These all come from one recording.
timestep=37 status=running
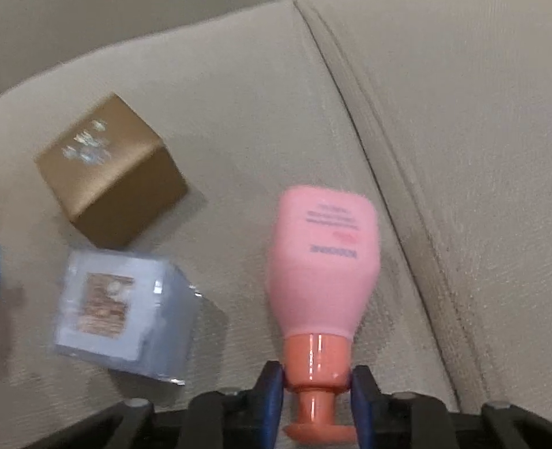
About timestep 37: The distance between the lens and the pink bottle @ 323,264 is 5.5 inches.
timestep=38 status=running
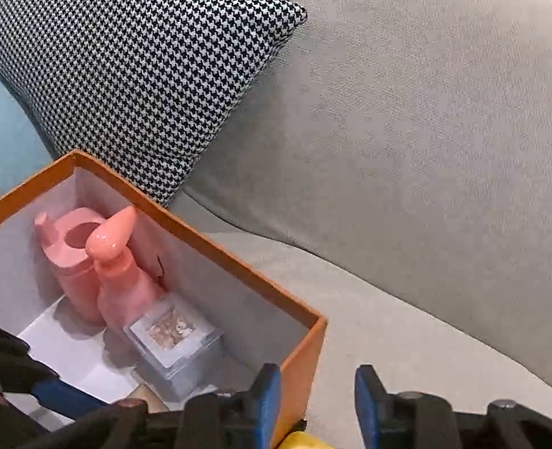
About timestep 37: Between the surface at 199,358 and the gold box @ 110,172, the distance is 3.7 inches.
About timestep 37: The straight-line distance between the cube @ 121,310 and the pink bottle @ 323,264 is 2.9 inches.
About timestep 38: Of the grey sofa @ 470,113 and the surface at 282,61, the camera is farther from the surface at 282,61.
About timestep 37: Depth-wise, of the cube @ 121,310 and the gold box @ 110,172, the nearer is the cube.
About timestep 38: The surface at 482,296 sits 14.4 inches from the camera.
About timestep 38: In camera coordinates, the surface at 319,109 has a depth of 15.0 inches.
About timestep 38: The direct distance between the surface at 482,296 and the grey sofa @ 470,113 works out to 6.8 inches.
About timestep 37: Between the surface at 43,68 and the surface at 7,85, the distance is 1.9 inches.
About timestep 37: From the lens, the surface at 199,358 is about 7.2 inches away.
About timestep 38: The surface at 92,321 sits 13.4 inches from the camera.
